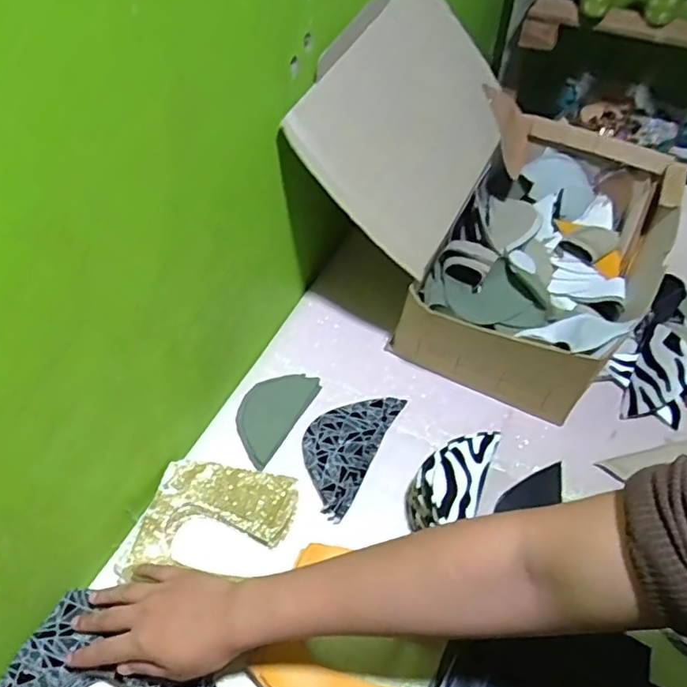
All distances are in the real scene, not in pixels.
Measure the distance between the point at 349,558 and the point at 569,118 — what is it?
0.93 meters

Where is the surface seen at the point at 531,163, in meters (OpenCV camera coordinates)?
(0.226, -0.212, 0.770)

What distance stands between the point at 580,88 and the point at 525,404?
0.80 metres

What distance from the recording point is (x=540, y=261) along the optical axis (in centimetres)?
71.1

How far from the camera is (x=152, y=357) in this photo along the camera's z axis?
481 millimetres

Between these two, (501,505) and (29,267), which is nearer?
(29,267)

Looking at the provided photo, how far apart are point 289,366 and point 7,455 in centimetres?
34.0

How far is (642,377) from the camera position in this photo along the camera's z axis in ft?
2.04

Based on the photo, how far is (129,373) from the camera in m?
0.45

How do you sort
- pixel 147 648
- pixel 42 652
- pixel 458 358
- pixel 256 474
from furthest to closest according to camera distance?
pixel 458 358
pixel 256 474
pixel 42 652
pixel 147 648

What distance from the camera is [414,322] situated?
1.984 feet

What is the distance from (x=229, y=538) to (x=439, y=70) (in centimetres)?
54.6

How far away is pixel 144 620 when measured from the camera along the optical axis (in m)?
0.41

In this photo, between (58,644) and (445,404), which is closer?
(58,644)

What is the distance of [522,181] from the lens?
771 millimetres

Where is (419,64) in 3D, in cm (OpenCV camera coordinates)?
(8.0, -29.7, 69.4)

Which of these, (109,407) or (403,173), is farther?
(403,173)

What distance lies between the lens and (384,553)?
0.37m

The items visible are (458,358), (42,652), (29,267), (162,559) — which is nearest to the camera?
(29,267)

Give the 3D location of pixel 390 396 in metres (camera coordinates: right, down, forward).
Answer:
(0.048, 0.060, 0.625)

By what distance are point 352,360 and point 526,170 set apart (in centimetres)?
33.3

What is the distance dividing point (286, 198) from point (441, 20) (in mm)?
278

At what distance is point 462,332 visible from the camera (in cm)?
57.2
